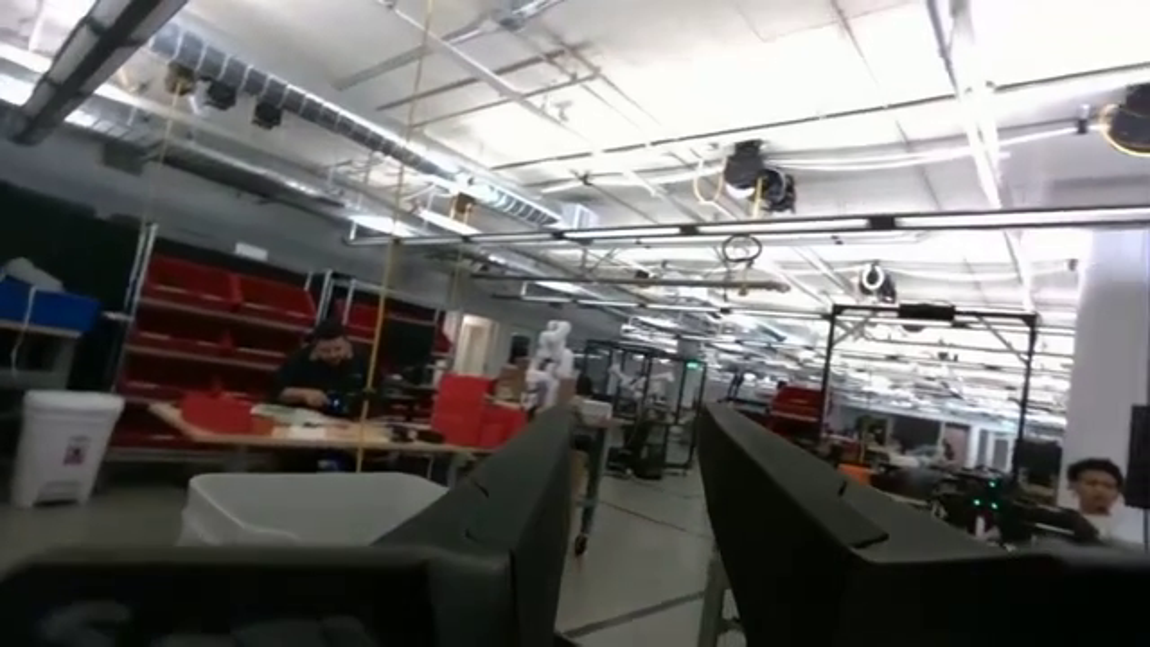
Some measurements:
(1) For reaching the white basket located at (69, 416), does the red basket located at (189, 284) go up or down in the picture?
Solution: Down
(2) If we moved the red basket located at (189, 284) instead of the camera, which way sideways would it need to go to be horizontally centred in the photo?
Solution: Right
